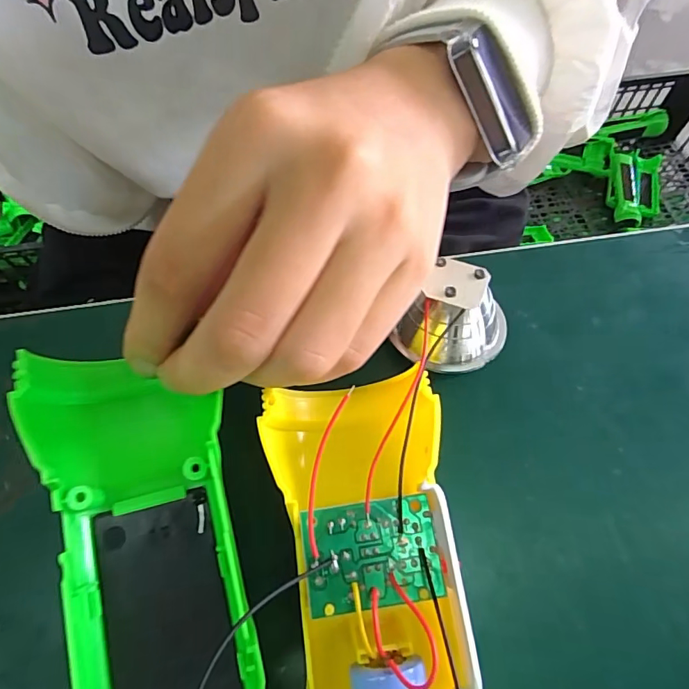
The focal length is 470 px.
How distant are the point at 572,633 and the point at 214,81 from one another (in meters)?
0.249

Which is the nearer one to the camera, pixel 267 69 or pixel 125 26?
pixel 125 26

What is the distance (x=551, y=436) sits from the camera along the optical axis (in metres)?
0.164

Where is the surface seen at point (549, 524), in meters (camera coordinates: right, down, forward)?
(0.066, 0.058, 0.149)

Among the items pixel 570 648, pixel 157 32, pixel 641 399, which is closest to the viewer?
pixel 570 648

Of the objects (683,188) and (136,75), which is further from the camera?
(683,188)

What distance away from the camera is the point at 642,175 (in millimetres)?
985

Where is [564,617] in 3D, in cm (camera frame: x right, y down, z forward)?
(6.6, 8.2, 13.8)

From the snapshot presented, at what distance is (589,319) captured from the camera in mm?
180

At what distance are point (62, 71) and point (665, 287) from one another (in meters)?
0.256

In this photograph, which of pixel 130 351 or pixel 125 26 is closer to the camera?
pixel 130 351

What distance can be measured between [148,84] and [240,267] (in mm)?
144

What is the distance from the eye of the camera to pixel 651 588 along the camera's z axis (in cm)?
14.0

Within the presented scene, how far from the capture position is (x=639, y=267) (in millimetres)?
188

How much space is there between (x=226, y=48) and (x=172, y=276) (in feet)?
0.471

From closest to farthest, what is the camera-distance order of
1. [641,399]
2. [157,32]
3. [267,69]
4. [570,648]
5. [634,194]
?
[570,648] < [641,399] < [157,32] < [267,69] < [634,194]

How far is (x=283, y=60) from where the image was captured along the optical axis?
21.1 cm

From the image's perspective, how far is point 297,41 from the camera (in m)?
0.209

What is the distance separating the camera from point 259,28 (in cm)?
20.2

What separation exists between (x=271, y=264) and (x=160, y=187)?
15.6 cm

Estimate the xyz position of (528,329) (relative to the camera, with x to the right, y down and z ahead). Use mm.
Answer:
(71, -6, 178)

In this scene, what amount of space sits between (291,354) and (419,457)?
52 mm

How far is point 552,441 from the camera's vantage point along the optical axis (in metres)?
0.163
